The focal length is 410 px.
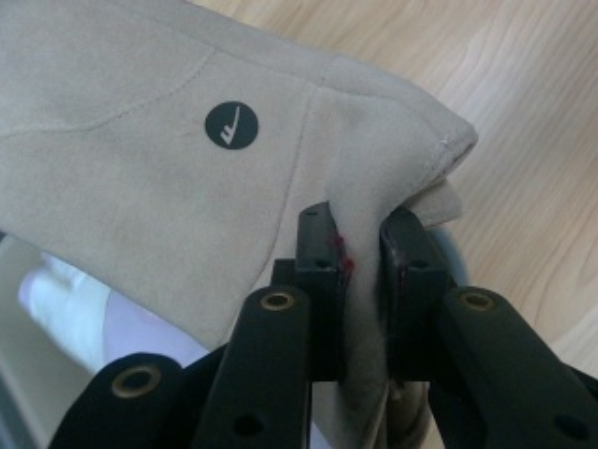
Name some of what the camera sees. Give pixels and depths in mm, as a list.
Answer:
- beige glove [133,178]: 147 mm

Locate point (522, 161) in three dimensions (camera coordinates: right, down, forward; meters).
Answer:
(0.126, -0.035, 0.223)

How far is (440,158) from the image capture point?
0.329 feet

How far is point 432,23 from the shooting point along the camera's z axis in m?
0.280

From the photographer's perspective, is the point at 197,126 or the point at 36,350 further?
the point at 36,350

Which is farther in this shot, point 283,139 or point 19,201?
point 19,201

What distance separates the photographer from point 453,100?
0.830 ft

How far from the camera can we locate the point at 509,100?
238 millimetres

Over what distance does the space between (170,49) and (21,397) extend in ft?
0.647

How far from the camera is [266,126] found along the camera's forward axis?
13.7 cm

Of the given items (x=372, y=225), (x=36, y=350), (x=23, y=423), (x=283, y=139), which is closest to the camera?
(x=372, y=225)

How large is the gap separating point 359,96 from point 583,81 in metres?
0.181

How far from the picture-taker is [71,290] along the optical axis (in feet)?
0.738

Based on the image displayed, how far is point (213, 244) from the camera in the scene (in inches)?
5.21

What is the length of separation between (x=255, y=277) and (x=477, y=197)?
6.19 inches

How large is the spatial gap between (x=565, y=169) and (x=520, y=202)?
0.029m

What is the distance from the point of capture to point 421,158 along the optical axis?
3.93 inches

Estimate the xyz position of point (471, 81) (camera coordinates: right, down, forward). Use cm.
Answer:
(11.0, -9.1, 25.2)
